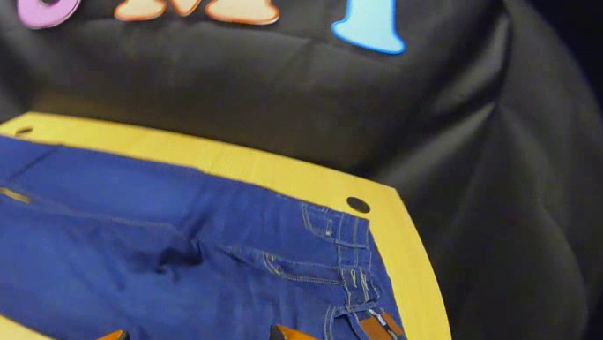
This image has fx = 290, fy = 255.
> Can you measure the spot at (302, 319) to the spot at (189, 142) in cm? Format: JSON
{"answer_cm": 54.9}
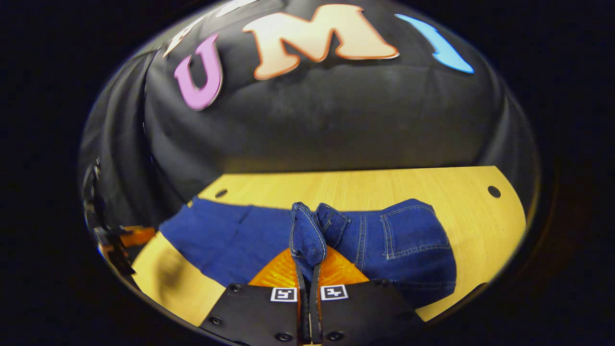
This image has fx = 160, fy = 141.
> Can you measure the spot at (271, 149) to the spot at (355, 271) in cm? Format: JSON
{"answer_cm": 42.8}
